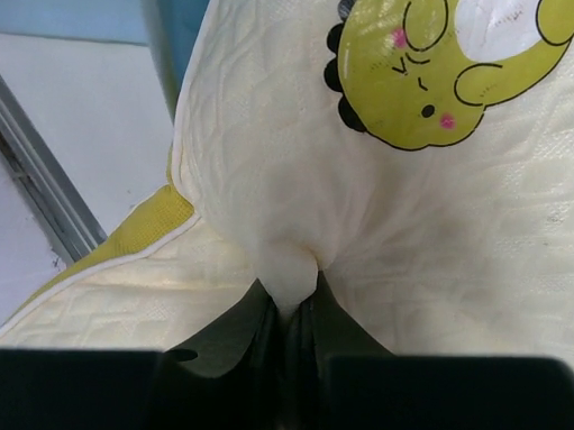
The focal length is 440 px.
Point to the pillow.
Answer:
[494,240]

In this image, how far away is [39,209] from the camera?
32.4 cm

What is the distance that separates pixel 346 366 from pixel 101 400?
0.02 metres

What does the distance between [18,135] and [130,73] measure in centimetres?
10.6

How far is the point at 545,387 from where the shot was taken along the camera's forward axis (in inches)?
1.21

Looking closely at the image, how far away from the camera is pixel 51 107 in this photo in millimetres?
302

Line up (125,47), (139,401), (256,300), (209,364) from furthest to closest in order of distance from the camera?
1. (125,47)
2. (256,300)
3. (209,364)
4. (139,401)

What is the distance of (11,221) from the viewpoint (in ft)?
1.09

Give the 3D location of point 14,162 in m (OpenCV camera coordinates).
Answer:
(-0.194, -0.037, 0.323)

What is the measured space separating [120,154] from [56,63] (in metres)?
0.07

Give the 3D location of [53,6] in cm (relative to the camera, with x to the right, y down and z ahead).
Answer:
(-14.5, -13.0, 28.3)

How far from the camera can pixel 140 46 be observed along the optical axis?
27.1cm

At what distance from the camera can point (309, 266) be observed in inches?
4.58

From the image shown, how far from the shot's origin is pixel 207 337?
0.09m

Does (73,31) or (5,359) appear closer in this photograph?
(5,359)

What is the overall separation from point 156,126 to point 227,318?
20.8cm

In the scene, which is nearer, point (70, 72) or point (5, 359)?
point (5, 359)

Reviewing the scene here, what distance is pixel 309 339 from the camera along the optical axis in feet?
0.29
